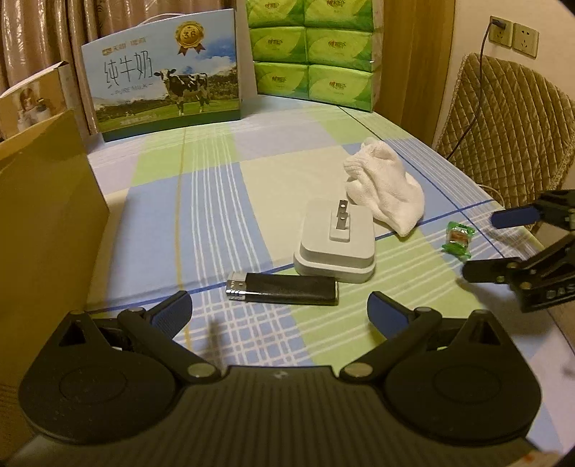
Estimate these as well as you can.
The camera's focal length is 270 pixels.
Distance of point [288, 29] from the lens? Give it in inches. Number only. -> 16.6
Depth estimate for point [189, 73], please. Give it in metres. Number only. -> 0.368
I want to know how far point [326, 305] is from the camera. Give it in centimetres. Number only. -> 18.6
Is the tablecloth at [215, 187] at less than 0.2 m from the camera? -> No.
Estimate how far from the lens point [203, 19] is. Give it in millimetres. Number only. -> 310
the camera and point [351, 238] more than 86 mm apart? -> Yes.
